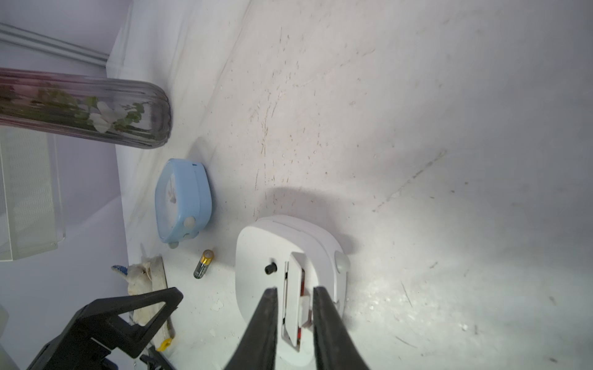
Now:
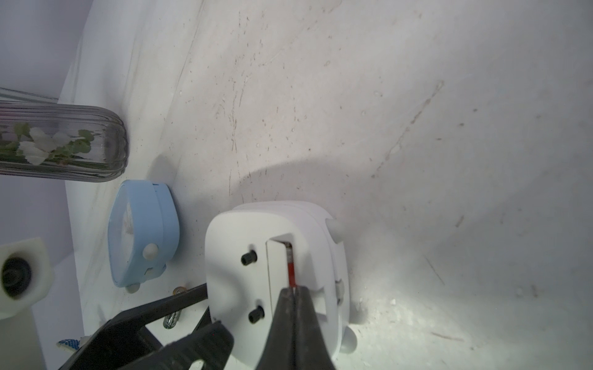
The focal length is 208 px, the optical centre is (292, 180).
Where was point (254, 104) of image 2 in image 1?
[284, 119]
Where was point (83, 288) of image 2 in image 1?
[128, 227]
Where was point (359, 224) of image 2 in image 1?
[356, 244]
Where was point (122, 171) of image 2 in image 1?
[165, 142]
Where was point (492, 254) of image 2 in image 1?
[452, 296]
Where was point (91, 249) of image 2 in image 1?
[136, 198]
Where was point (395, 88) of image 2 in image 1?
[406, 144]
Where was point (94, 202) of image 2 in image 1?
[139, 159]
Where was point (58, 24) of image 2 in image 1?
out of view
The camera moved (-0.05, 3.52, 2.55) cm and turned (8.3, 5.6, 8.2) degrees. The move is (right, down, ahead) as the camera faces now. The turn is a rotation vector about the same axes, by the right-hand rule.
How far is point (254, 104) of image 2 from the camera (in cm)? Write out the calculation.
In image 1: (284, 119)
Lens distortion: small
Without the rotation = (284, 119) rotated by (-8.3, -5.6, -8.2) degrees = (258, 153)
Disparity in y = 153 - 104 = 49 px
Pixels from centre = 153 - 180 = -27 px
Depth = (focal length * move down - pixels from centre * move ahead) / disparity = (208 * 3.52 - (-27) * 2.55) / 49 = (732.16 - (-68.85)) / 49 = 801.01 / 49 = 16.3 cm
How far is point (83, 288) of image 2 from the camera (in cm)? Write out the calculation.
In image 1: (128, 227)
Lens distortion: small, but non-square pixels can throw off triangulation
Depth by eye: about 47.6 cm
